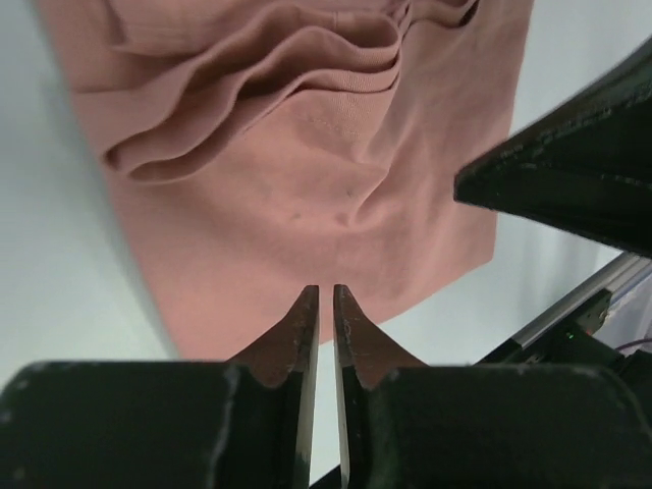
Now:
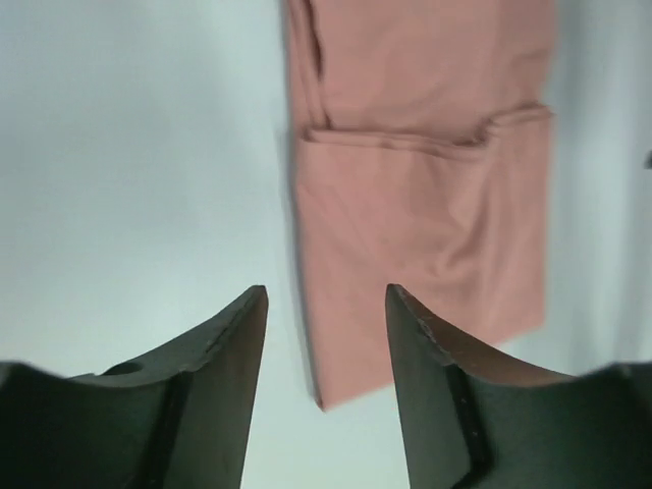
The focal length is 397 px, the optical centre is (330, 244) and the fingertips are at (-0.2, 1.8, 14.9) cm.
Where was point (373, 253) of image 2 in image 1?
[250, 209]
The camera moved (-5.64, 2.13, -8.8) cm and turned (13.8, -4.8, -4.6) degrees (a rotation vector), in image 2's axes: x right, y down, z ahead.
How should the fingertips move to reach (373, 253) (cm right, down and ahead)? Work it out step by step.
In image 1: (250, 209)
Lens distortion: small
With the camera's turn undone = (250, 209) rotated by (-13.8, 4.8, 4.6) degrees = (283, 300)
Shift in x = 283 − 373 = -90 px
Pixels from centre = 283 − 330 = -47 px
Depth = (focal length × move right − pixels from centre × move ahead) ÷ shift = (397 × (-5.64) − (-47) × (-8.8)) ÷ (-90) = (-2239.08 − 413.6) ÷ (-90) = -2652.68 ÷ (-90) = 29.5 cm
Right of the camera = (x − centre x) × depth ÷ focal length = (373 − 330) × 29.5 ÷ 397 = 3.2 cm
Down from the camera = (y − centre y) × depth ÷ focal length = (253 − 244) × 29.5 ÷ 397 = 0.7 cm
From the fingertips = (right, down, depth) − fingertips = (3.2, 0.7, 29.5) − (-0.2, 1.8, 14.9) = (3.4, -1.1, 14.6) cm
Between the fingers? no
